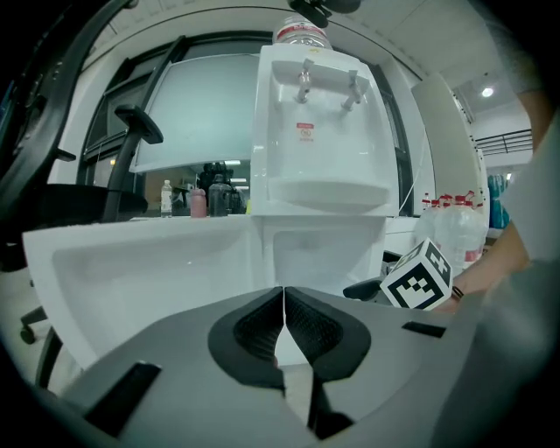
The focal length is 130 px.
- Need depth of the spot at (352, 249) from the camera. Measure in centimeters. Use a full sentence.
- The distance from the camera to the spot at (352, 249) is 28.3 centimeters.
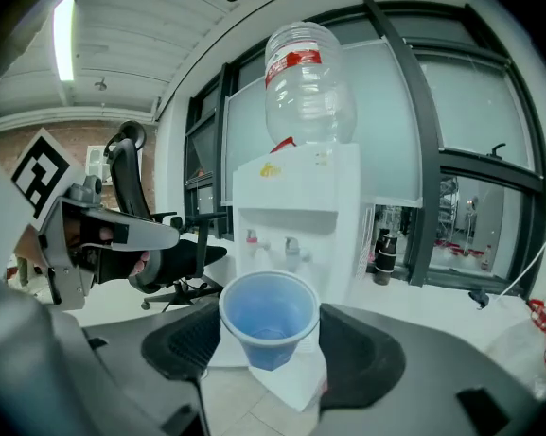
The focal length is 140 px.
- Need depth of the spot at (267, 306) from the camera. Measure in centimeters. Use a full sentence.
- The distance from the camera to the spot at (267, 306) is 10.0 centimeters.
